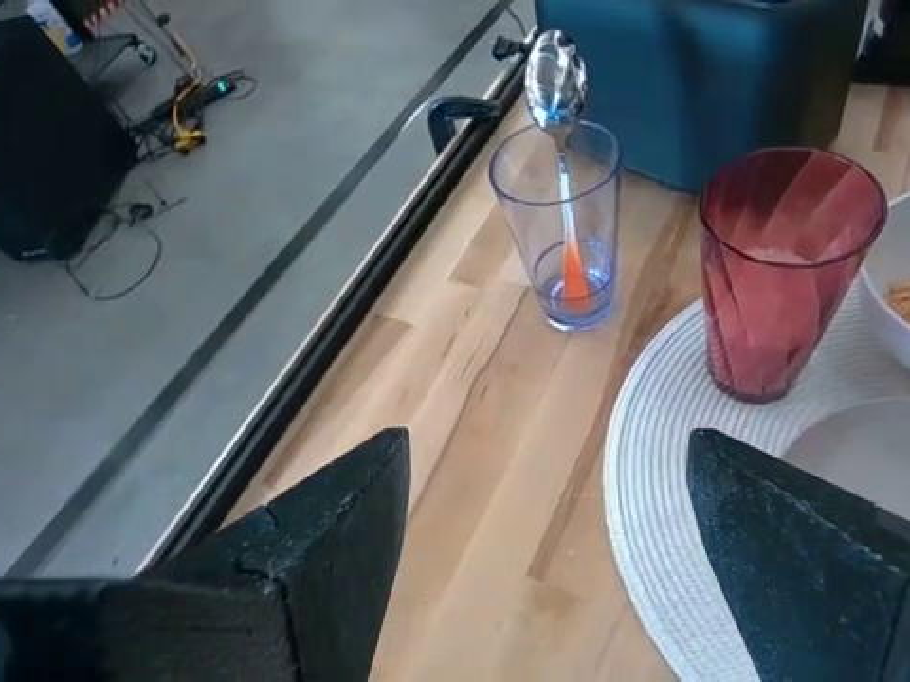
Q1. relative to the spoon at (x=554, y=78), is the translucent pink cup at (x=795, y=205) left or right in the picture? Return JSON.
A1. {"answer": "right"}

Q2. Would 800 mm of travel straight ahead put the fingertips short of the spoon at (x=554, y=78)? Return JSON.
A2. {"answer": false}

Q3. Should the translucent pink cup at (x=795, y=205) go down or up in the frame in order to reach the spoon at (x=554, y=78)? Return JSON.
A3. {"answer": "up"}

